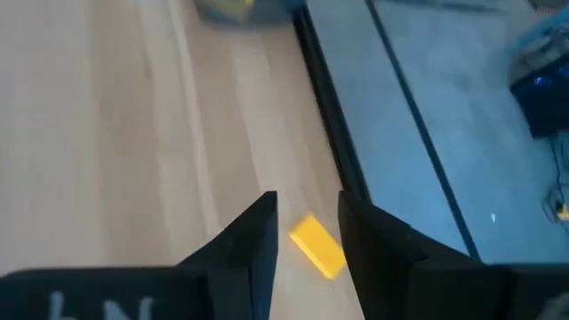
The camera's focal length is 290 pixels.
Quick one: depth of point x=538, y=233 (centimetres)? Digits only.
174

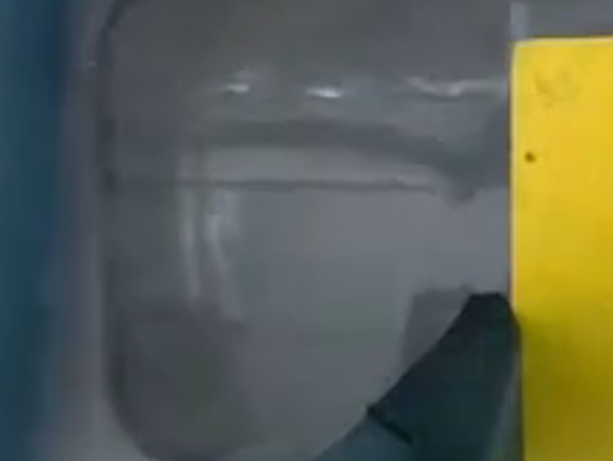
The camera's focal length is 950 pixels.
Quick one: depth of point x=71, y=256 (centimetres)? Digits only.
25

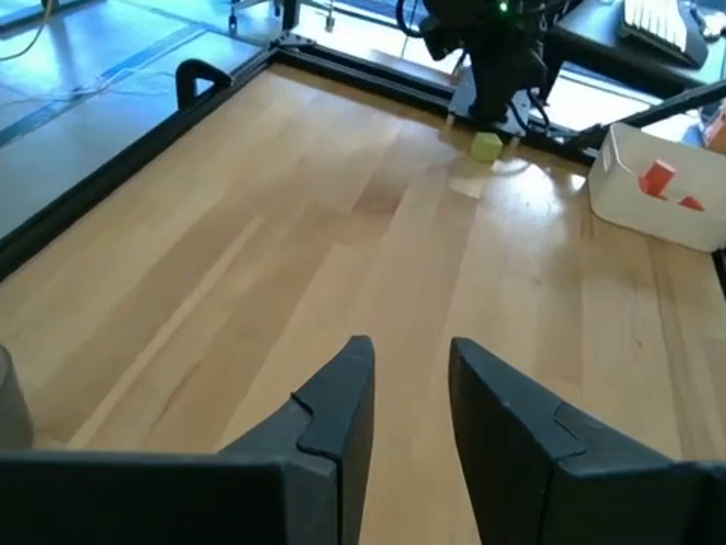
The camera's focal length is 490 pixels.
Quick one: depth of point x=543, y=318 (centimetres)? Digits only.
52

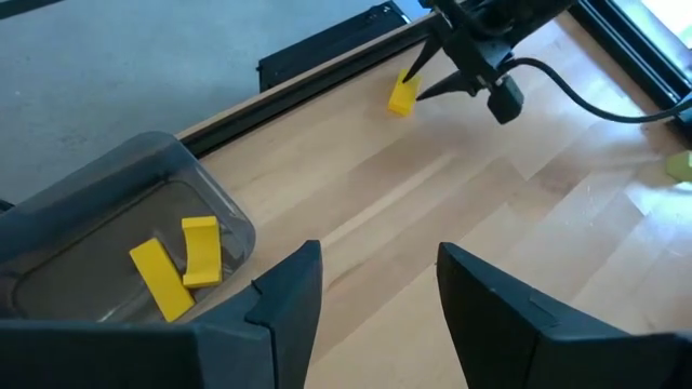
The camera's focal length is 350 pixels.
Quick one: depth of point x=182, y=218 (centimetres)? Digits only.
35

